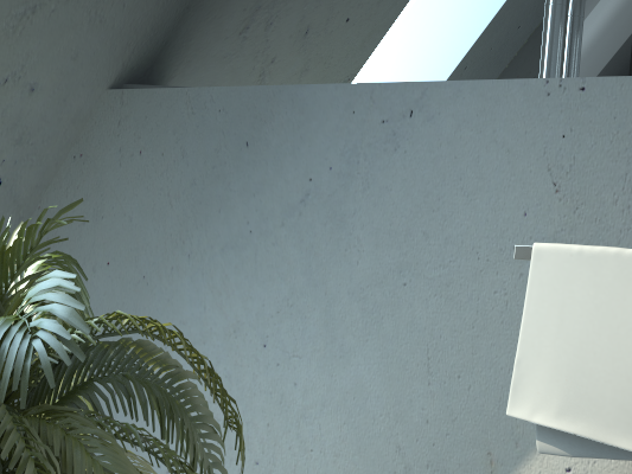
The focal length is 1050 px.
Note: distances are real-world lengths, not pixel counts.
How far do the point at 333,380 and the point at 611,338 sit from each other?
0.76 meters

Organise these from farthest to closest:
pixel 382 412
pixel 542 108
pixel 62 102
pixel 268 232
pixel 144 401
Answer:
pixel 62 102, pixel 268 232, pixel 382 412, pixel 542 108, pixel 144 401

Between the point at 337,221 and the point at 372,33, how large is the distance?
1.59ft

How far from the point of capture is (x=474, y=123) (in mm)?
2416

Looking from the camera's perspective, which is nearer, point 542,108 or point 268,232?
point 542,108

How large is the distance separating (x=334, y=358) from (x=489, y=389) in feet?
1.30

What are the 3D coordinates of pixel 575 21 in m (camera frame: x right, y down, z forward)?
(0.58, -0.48, 2.43)

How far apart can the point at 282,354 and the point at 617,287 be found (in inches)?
36.1

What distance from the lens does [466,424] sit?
2403 millimetres

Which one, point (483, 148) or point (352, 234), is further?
point (352, 234)

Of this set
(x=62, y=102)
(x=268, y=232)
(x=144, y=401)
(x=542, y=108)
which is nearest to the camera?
(x=144, y=401)

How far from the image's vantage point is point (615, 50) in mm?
2388

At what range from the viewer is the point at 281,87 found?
2.68 metres

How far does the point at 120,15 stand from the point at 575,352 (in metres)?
1.49

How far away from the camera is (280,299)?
2660 millimetres

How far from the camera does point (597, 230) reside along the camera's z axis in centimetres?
227

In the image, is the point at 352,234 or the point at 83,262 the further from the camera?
the point at 83,262

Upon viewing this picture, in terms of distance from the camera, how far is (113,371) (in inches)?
74.3

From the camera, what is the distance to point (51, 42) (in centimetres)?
269

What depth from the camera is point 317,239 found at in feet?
8.57

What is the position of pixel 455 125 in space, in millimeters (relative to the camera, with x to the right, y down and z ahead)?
(315, -252, 2440)

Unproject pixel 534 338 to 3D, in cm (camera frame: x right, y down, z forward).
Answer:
(43, 20, 212)

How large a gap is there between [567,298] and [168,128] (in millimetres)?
1241
